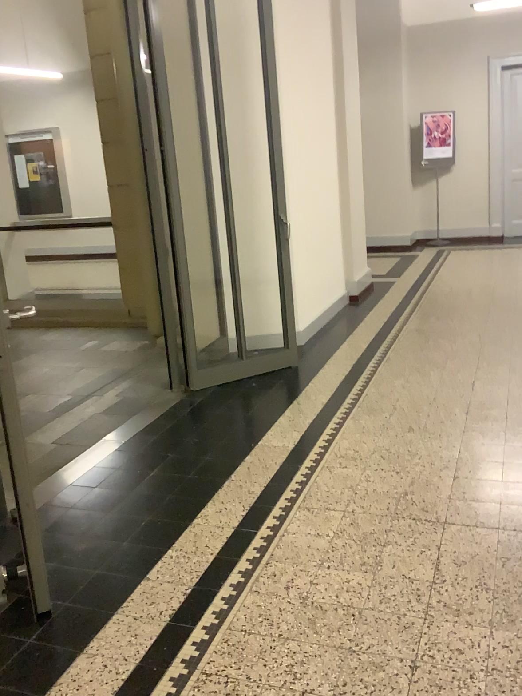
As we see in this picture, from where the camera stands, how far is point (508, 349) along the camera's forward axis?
4.89 m

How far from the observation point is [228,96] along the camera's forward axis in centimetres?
444

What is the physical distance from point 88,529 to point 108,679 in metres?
0.91

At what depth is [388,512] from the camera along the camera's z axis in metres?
2.95

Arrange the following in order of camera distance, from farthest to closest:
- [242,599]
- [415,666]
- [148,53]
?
[148,53], [242,599], [415,666]

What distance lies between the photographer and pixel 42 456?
3754mm

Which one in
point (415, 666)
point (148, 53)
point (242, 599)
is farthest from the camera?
point (148, 53)

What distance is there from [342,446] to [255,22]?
271 cm

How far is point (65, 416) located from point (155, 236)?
4.05 feet

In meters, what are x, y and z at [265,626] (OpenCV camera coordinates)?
(0.01, 0.89, 2.32)

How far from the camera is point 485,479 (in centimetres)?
315

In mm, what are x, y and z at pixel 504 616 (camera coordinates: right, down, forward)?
(765, 838, 2277)

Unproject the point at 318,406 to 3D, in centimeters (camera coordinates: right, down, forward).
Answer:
(34, 34, 418)

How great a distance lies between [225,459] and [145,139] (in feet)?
6.55

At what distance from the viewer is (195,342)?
4.86 meters

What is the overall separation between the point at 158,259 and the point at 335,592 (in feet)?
8.61

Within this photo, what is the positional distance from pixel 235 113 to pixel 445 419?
2308mm

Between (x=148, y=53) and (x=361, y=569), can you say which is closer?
(x=361, y=569)

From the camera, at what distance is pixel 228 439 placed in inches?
152

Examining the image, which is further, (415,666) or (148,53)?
(148,53)

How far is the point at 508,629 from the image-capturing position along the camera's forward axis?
222 centimetres

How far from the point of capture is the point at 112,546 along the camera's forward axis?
2.86 meters
